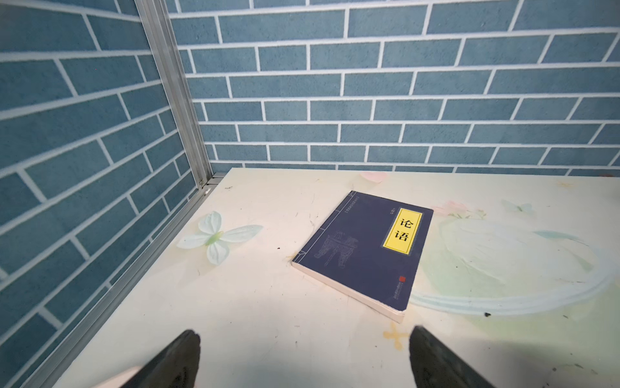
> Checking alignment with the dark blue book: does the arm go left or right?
right
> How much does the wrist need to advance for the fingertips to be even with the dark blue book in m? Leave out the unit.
0.150
